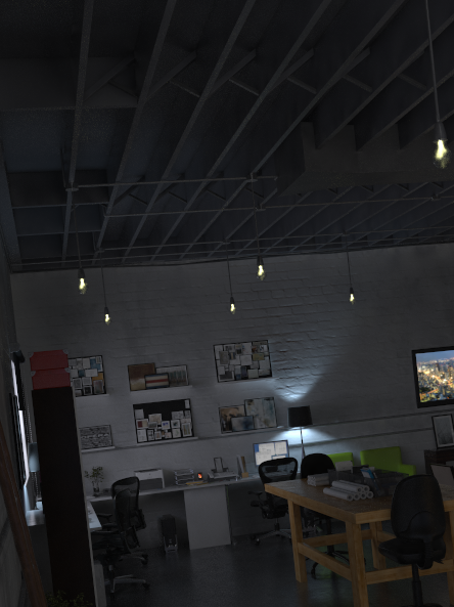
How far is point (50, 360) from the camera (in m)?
6.279
